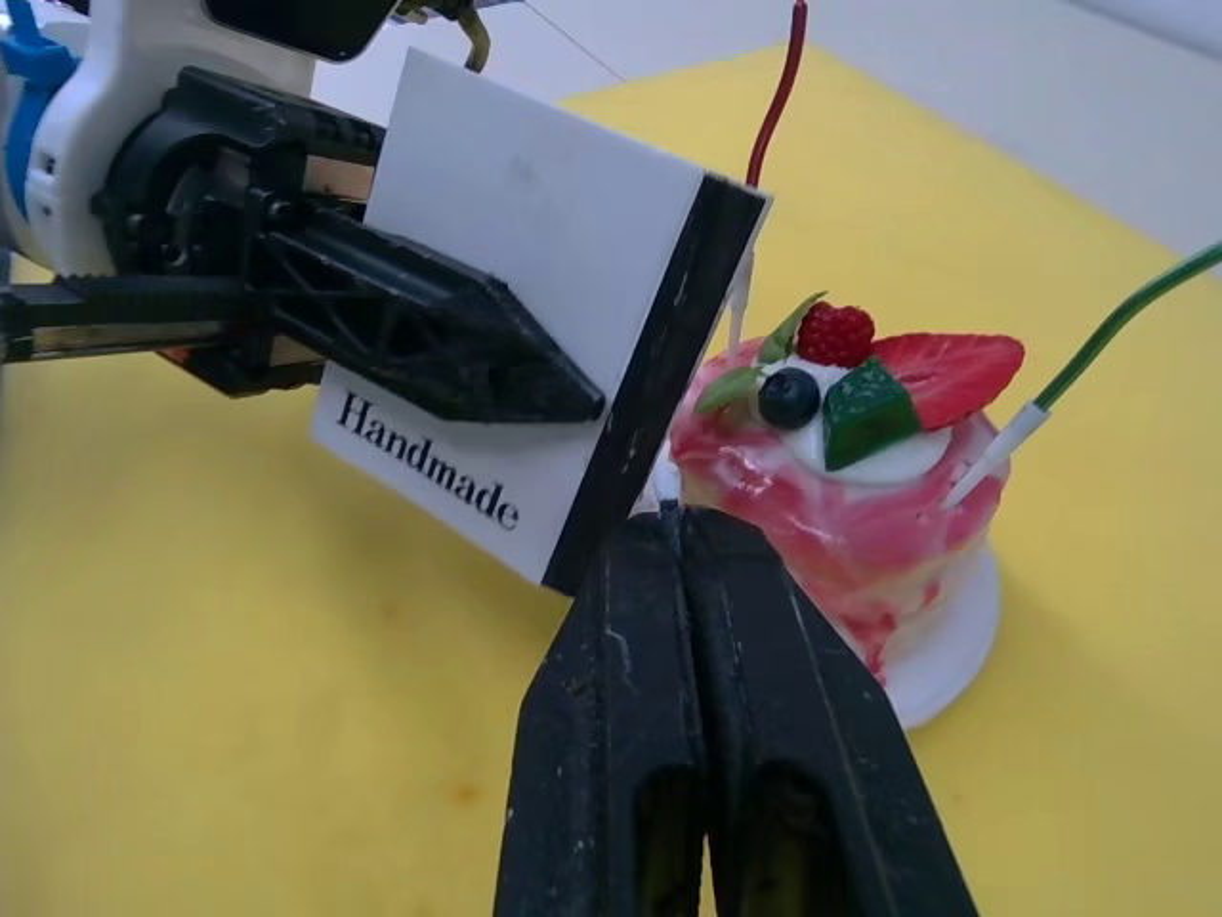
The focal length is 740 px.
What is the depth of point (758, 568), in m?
0.078
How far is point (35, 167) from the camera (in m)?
0.141
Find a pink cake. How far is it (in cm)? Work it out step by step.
Pixel: (829, 434)
Opposite edges: (764, 338), (982, 541)
Span in the image = √((982 − 764)² + (541 − 338)²) = 298 px
Real span ≈ 7.2 cm
Depth = focal length × real span / span in the image = 740 × 7.2 / 298 = 17.9 cm
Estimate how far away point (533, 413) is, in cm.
13.3
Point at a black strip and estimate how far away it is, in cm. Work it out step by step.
Pixel: (722, 214)
Opposite edges: (624, 378), (679, 400)
Span in the image = √((679 − 624)² + (400 − 378)²) = 59 px
Real span ≈ 1.0 cm
Depth = focal length × real span / span in the image = 740 × 1.0 / 59 = 12.5 cm
